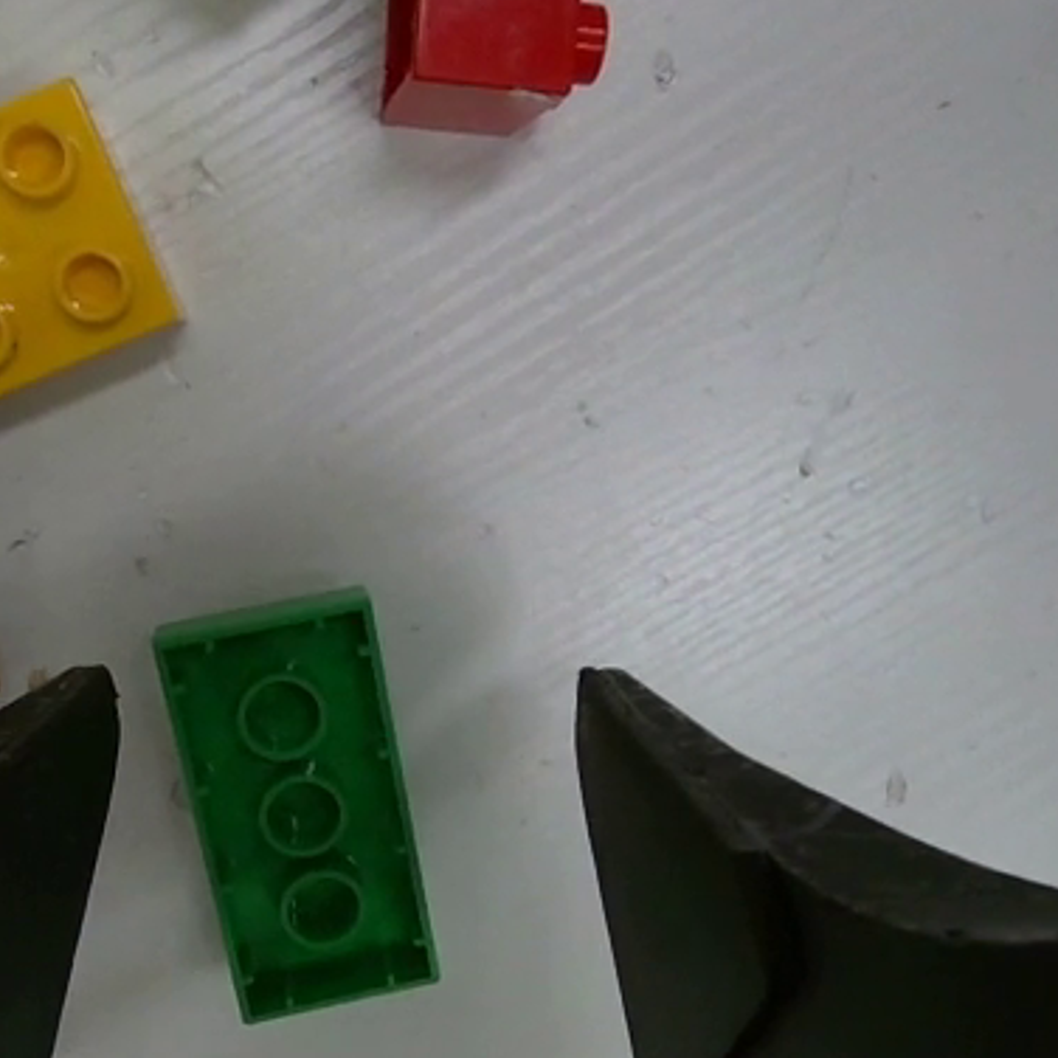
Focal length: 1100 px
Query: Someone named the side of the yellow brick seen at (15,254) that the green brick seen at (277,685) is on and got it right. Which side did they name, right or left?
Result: right
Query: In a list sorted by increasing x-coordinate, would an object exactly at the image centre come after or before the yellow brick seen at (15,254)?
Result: after
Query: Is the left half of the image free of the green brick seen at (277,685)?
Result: no
